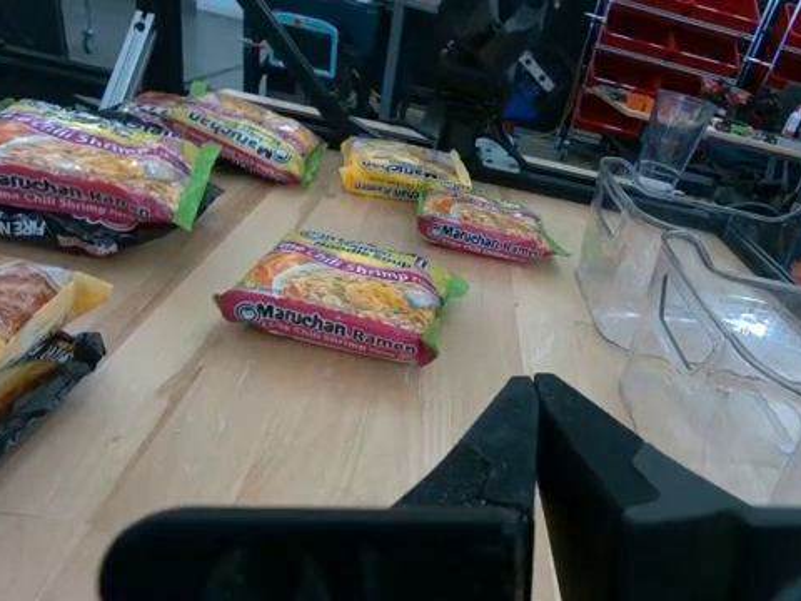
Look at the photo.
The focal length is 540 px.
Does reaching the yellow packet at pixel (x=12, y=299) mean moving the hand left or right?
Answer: left
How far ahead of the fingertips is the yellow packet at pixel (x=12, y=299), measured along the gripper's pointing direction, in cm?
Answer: Around 10.0 centimeters forward.
